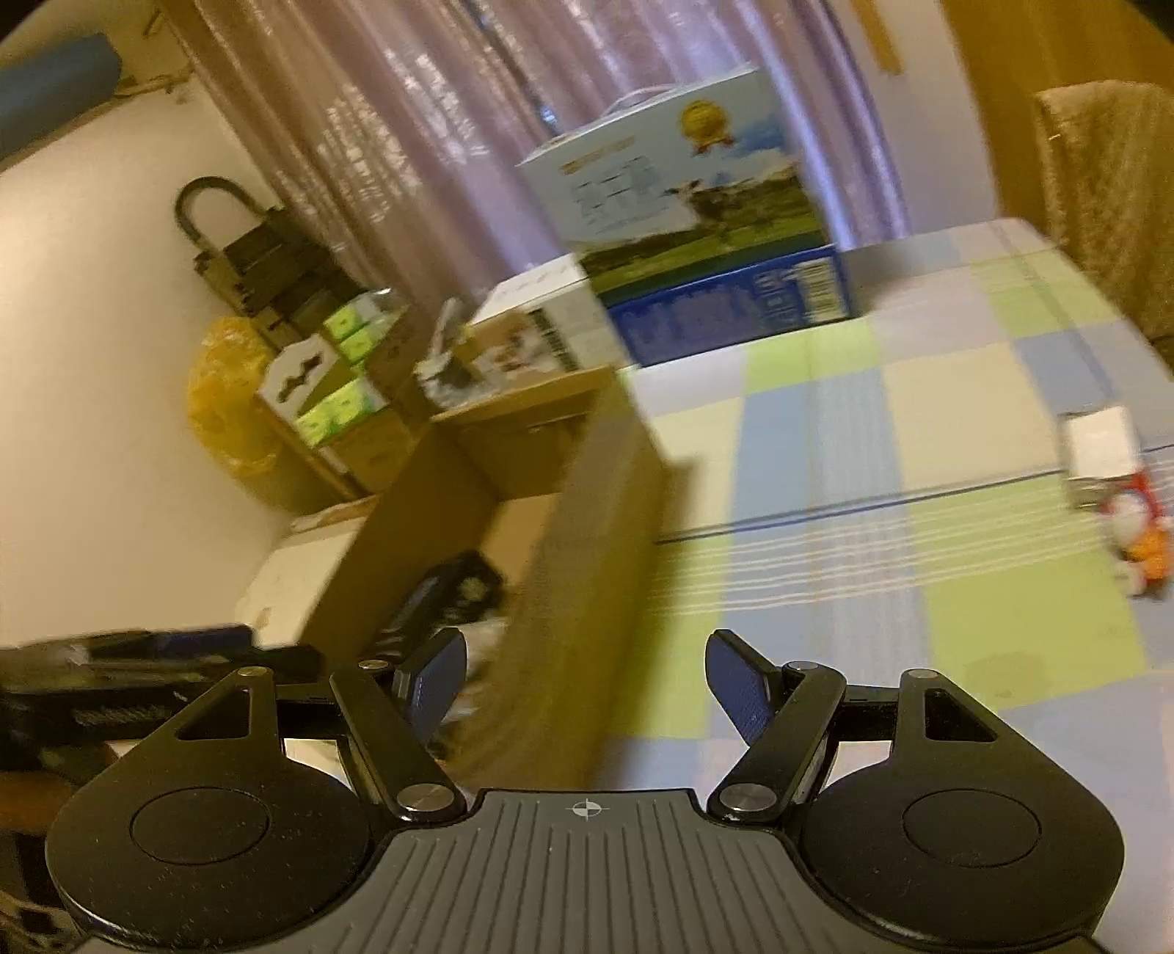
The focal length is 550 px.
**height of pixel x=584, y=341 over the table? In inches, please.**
It's 2.2 inches up.

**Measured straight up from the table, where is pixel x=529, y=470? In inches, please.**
Its height is 1.5 inches.

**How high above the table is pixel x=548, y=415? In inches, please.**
Its height is 3.9 inches.

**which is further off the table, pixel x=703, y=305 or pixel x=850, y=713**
Pixel x=850, y=713 is higher.

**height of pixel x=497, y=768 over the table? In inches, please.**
Its height is 4.1 inches.

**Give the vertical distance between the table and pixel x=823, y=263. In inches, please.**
Its height is 2.9 inches.

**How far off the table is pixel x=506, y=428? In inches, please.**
Its height is 3.7 inches.

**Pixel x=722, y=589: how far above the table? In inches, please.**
Its height is 0.0 inches.

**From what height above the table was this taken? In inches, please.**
It's 12.8 inches up.

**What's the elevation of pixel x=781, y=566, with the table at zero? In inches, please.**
It's 0.0 inches up.

